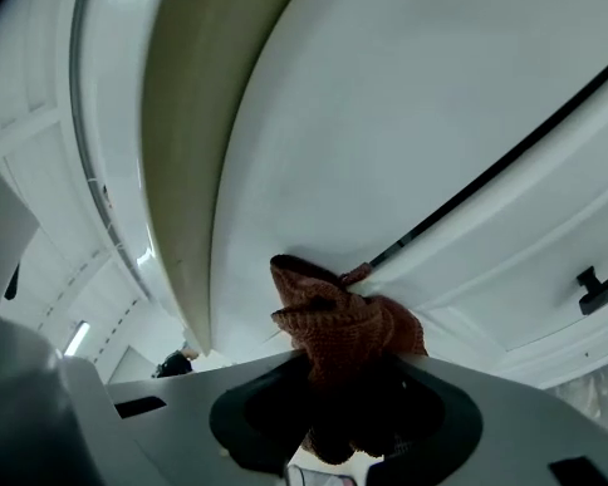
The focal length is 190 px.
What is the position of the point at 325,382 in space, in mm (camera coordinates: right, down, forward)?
(8, 65, 75)

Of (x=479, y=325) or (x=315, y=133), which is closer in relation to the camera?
(x=315, y=133)

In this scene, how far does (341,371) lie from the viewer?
7.7 centimetres

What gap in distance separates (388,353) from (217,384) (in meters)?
0.081

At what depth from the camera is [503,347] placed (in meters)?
0.088

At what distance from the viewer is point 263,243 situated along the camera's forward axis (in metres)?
0.114

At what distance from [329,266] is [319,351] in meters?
0.049

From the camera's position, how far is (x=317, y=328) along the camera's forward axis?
0.263 feet

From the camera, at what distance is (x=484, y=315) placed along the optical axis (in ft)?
0.256

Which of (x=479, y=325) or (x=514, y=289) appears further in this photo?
(x=479, y=325)

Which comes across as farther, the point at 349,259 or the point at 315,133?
the point at 349,259

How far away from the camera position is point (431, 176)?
63 mm

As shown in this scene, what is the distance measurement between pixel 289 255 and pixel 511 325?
0.525ft

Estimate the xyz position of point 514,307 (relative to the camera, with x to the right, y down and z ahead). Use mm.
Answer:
(121, 36, 65)

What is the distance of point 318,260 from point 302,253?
1.1cm

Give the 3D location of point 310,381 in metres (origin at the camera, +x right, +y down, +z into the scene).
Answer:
(0.001, 0.066, 0.078)

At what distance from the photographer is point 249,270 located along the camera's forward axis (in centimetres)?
13.3

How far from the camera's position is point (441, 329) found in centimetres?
10.0

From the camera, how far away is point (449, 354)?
0.119 metres

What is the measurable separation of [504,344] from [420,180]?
15.5 centimetres

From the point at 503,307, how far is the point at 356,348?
0.092m
